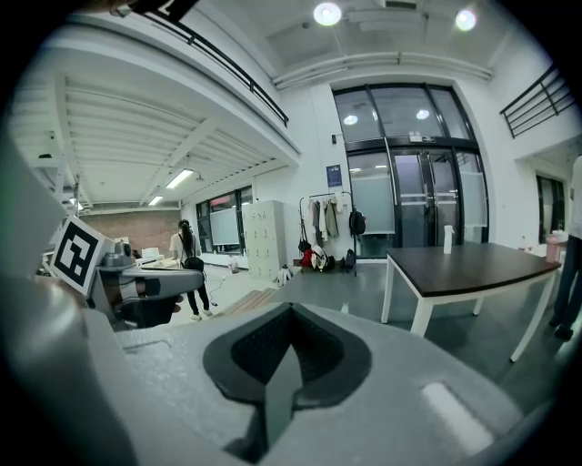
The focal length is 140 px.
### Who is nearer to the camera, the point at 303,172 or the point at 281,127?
point at 281,127

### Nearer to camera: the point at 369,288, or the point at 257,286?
point at 369,288

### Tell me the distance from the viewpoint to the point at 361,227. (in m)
2.28

